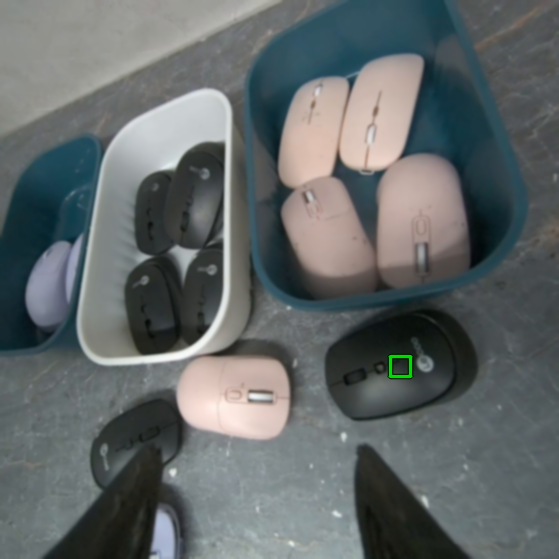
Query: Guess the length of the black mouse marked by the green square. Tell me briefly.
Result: It comes to about 8.9 cm.
